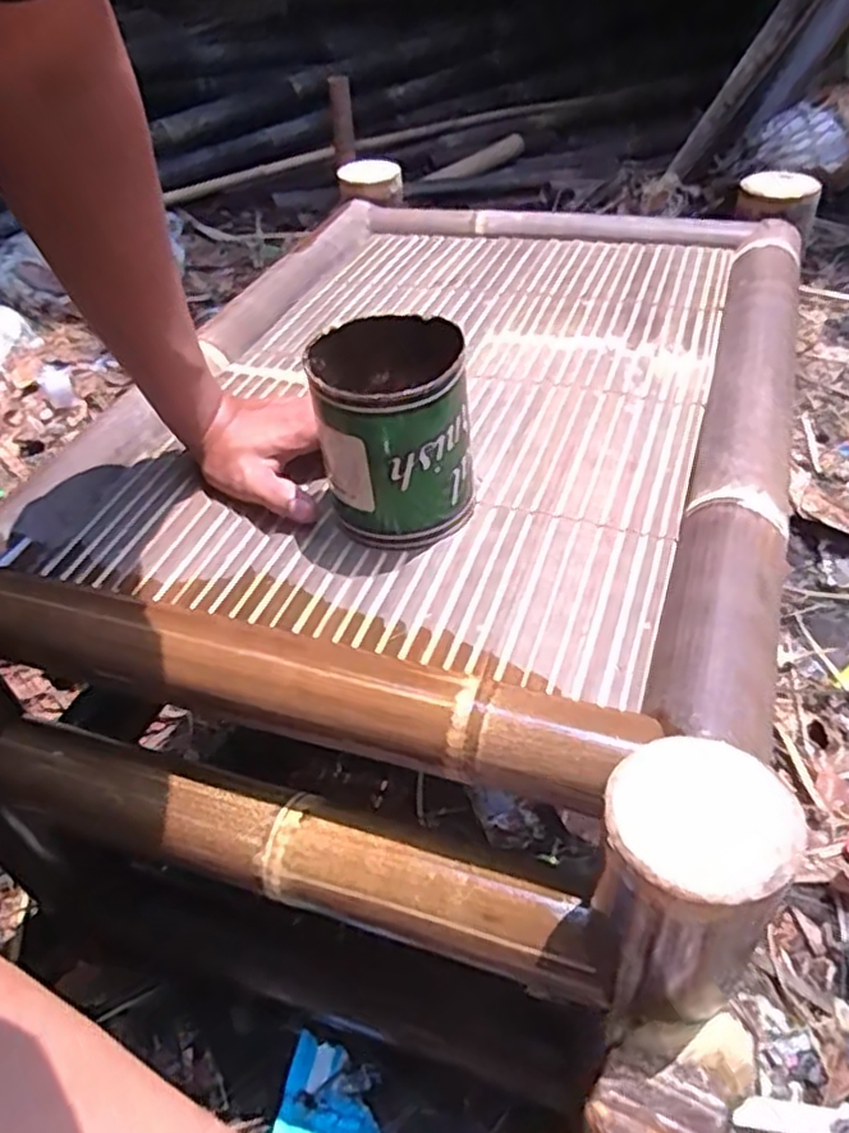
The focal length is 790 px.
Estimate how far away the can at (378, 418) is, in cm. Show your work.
Edges: (387, 314), (389, 550)
Physical size ≈ 15.3 cm
Apparent size = √((389 − 387)² + (550 − 314)²) = 236 px
Depth = focal length × physical size ÷ apparent size = 790 × 15.3 ÷ 236 = 51.2 cm
